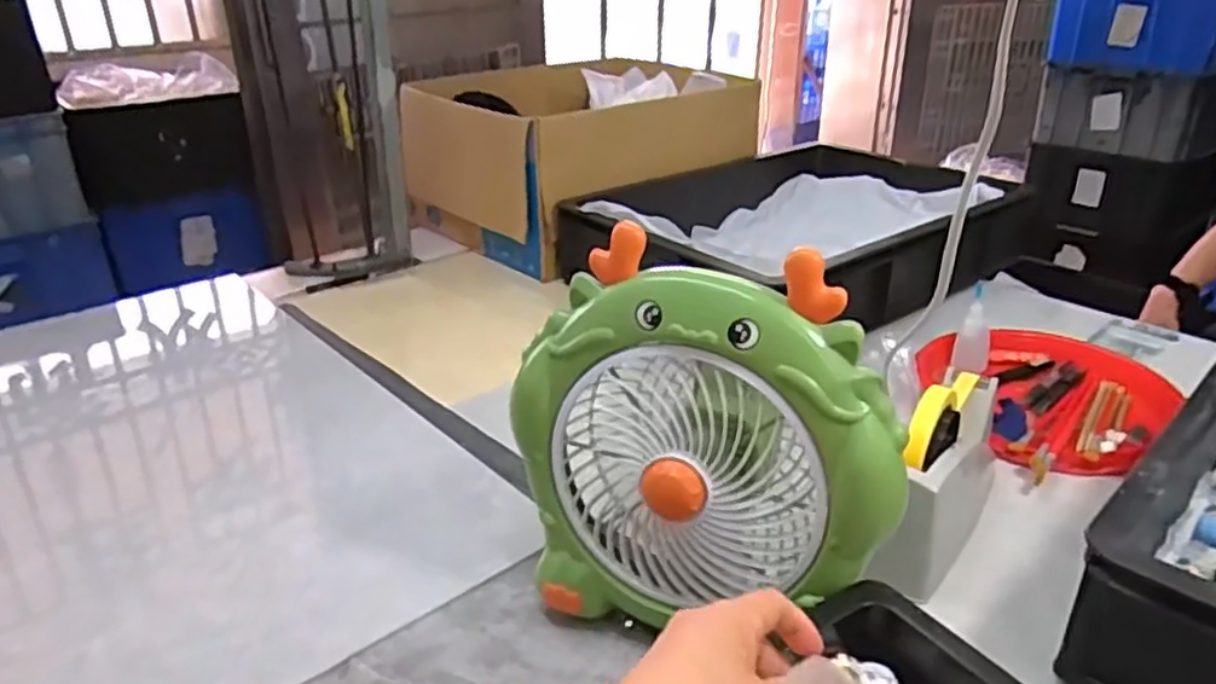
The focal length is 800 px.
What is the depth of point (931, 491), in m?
0.616
